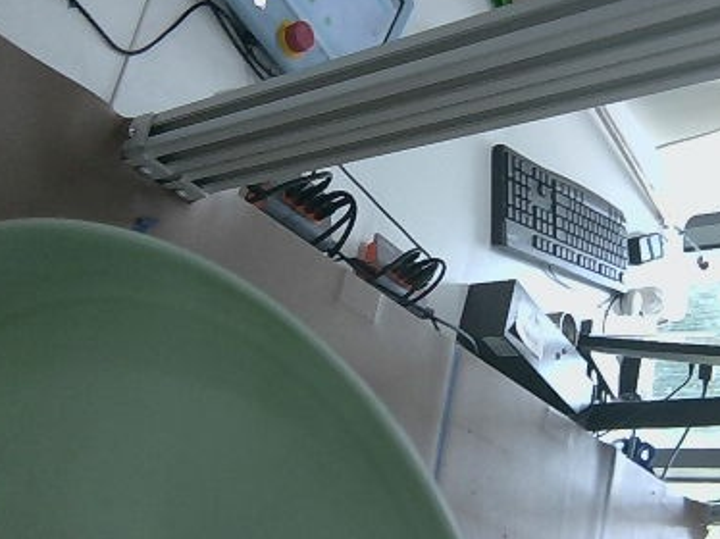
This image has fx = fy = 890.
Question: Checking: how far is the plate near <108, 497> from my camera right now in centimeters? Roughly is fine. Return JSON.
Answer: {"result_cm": 19}

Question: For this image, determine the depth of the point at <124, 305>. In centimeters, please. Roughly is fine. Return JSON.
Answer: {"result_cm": 19}

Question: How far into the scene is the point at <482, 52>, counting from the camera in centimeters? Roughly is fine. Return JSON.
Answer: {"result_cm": 49}

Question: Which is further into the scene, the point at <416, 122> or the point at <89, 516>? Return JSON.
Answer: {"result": "point at <416, 122>"}

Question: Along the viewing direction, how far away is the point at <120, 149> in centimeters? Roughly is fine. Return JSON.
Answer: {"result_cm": 66}

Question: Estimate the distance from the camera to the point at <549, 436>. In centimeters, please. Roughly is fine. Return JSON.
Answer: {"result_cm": 108}

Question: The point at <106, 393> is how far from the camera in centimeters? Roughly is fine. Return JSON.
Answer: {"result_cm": 19}

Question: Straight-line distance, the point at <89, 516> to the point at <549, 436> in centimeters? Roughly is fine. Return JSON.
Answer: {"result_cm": 94}

